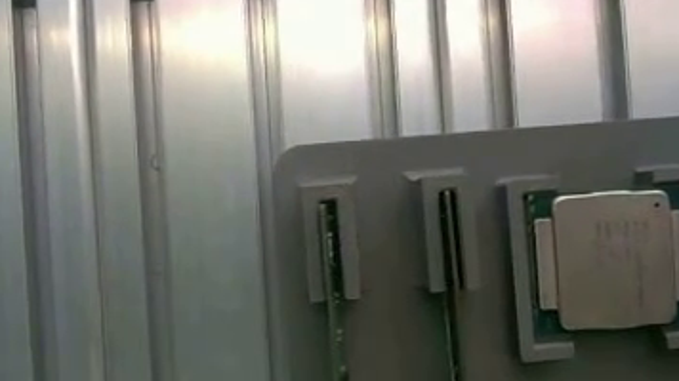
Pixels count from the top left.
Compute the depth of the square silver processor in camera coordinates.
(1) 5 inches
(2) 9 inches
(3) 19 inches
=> 2
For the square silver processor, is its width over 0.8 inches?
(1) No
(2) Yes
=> 2
